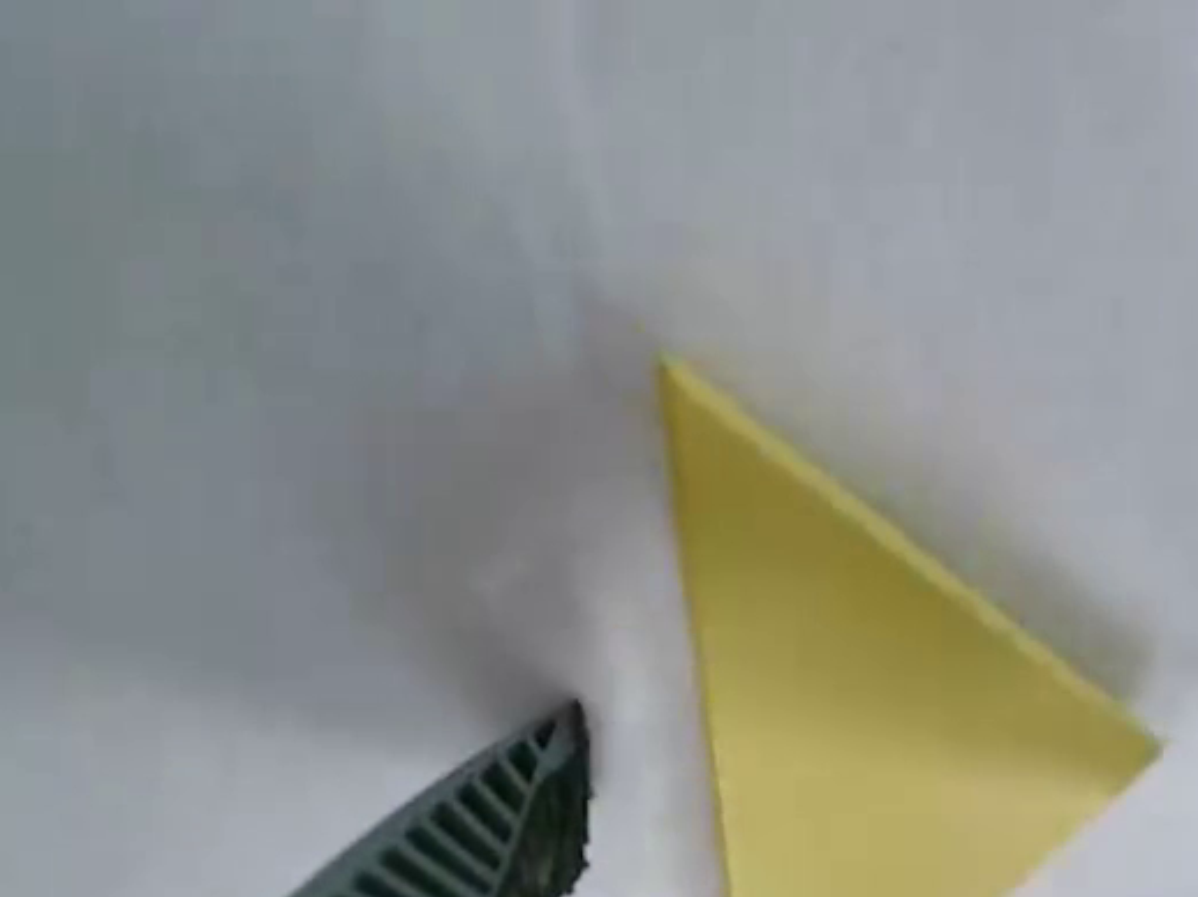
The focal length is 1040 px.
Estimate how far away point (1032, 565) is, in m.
0.115
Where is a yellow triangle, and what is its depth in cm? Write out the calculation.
Pixel: (877, 720)
Endpoints: (707, 735), (1095, 685)
Span in the image = √((1095 - 707)² + (735 - 685)²) = 391 px
Actual span ≈ 4.5 cm
Depth = focal length · actual span / span in the image = 1040 · 4.5 / 391 = 12.0 cm
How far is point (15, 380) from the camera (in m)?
0.103
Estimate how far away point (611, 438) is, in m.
0.108
